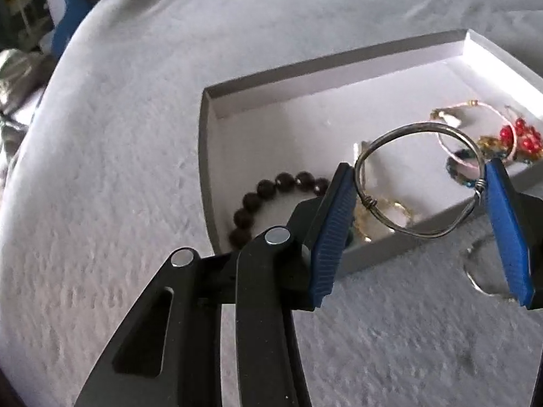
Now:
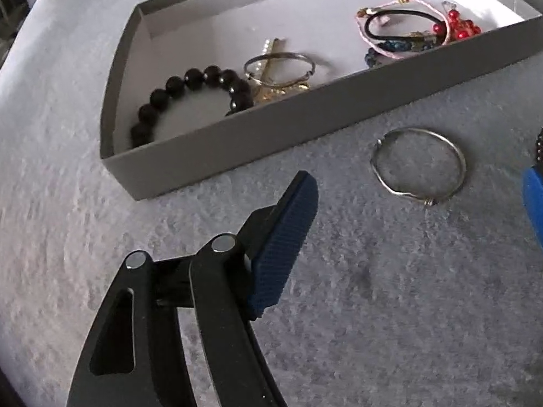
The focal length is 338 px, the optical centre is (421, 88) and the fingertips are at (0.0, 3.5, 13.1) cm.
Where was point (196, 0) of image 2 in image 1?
[265, 86]
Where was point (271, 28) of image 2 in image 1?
[346, 123]
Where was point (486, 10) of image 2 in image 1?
out of view
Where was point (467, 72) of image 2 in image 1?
[532, 180]
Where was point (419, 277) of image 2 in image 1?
[506, 355]
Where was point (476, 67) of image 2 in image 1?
[540, 177]
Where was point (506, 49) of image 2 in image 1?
out of view
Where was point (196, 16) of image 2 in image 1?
[265, 101]
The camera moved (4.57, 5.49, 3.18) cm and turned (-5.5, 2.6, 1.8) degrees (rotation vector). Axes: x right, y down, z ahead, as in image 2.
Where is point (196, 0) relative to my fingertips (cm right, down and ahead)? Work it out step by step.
In image 1: (265, 86)
Lens distortion: too large to triangulate
Estimated depth ~ 24.5 cm
Right of the camera ~ -20.1 cm
Down from the camera ~ -7.9 cm
From the fingertips = (right, down, depth) - fingertips = (-20.1, -7.9, 24.5) - (0.0, 3.5, 13.1) = (-20.1, -11.4, 11.4) cm
Would closing now pinch that exact spot? no
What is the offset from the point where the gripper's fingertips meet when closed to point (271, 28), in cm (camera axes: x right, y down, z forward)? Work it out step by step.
In image 1: (346, 123)
Lens distortion: too large to triangulate
Estimated depth ~ 25.2 cm
Right of the camera ~ -12.2 cm
Down from the camera ~ -4.9 cm
From the fingertips = (right, down, depth) - fingertips = (-12.2, -4.9, 25.2) - (0.0, 3.5, 13.1) = (-12.2, -8.4, 12.1) cm
Would closing now pinch that exact spot? no
